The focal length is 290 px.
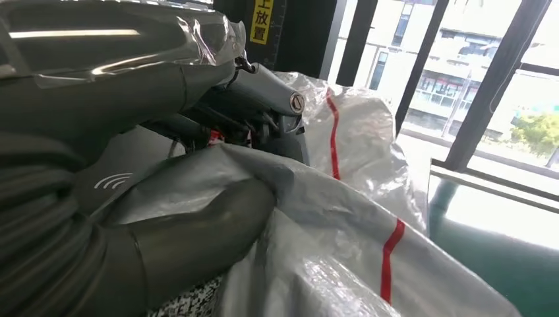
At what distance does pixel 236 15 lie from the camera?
12.15 inches
